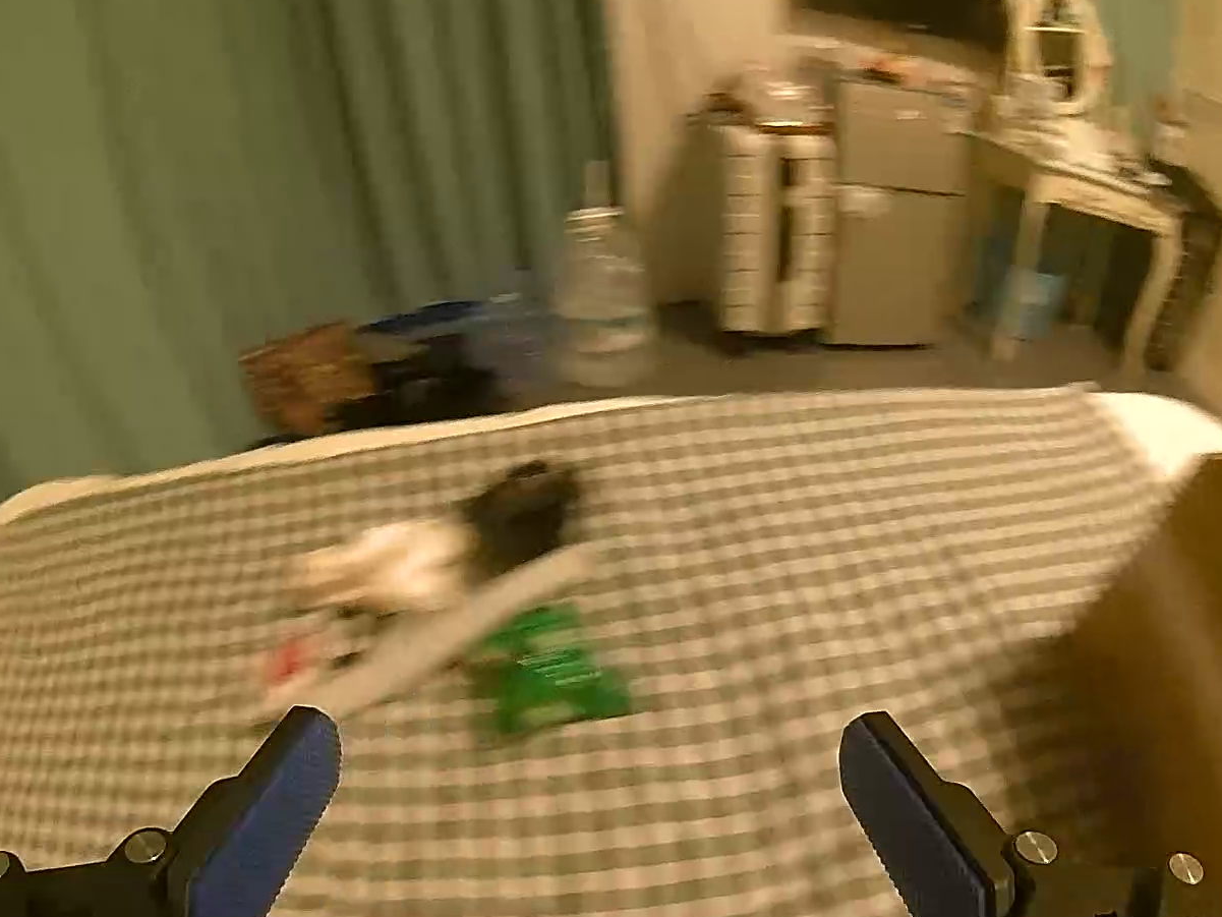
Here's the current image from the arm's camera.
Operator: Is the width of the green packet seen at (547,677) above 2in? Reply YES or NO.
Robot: YES
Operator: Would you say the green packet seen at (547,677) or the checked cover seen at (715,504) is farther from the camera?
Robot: the checked cover
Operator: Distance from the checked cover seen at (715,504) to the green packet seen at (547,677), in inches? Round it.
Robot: 7in
